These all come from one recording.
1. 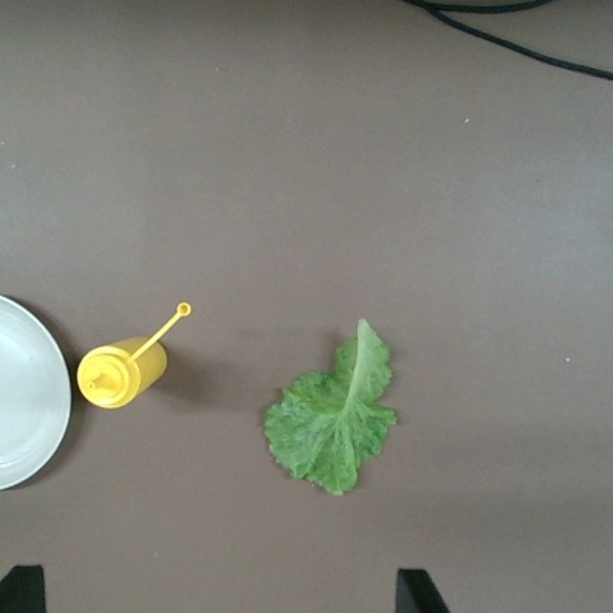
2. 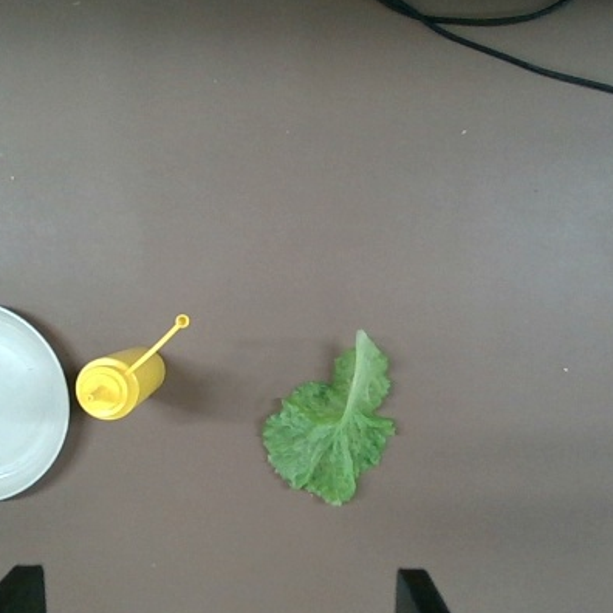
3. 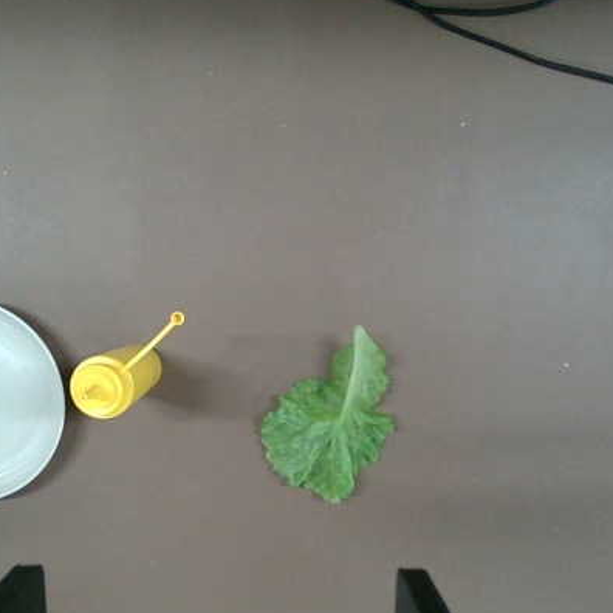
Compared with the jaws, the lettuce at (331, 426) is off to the right.
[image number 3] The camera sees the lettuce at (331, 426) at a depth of 568 millimeters.
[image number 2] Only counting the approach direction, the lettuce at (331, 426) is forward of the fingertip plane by 405 millimeters.
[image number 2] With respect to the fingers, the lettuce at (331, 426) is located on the right.
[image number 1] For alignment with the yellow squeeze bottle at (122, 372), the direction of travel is left.
